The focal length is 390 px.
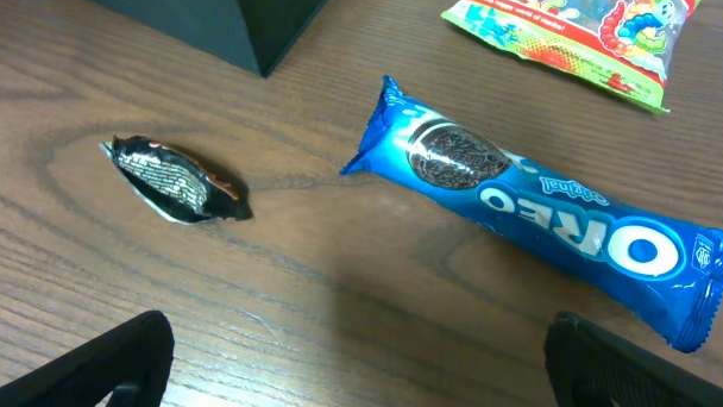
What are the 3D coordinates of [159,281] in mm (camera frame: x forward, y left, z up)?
(198, 105, -40)

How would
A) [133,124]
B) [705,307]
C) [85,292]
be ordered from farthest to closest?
[133,124]
[85,292]
[705,307]

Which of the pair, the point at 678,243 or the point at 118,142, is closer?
the point at 678,243

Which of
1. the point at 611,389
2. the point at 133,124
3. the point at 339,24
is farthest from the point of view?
the point at 339,24

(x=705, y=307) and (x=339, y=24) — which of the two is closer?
(x=705, y=307)

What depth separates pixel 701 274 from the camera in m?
0.160

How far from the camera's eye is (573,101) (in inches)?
9.54

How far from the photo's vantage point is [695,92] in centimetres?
24.6

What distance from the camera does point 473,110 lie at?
9.40 inches

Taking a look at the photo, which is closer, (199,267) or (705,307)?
(705,307)

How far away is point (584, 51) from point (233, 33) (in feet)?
0.669

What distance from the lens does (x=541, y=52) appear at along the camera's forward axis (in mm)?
233

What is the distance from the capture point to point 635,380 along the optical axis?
0.218 feet

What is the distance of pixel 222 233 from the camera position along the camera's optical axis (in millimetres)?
208

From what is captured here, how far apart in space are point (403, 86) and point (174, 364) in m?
0.201

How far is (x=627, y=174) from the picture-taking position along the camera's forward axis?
22.4cm

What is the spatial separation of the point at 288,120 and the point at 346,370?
0.144m

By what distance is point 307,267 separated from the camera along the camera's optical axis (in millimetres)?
202

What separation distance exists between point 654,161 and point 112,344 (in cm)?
27.5

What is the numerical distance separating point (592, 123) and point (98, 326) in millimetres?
299

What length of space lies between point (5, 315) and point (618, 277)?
0.294m

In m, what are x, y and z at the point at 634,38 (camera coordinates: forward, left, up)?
(0.229, -0.162, 0.098)

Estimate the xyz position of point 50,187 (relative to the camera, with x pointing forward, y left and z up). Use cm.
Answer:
(21.6, 17.8, 0.9)
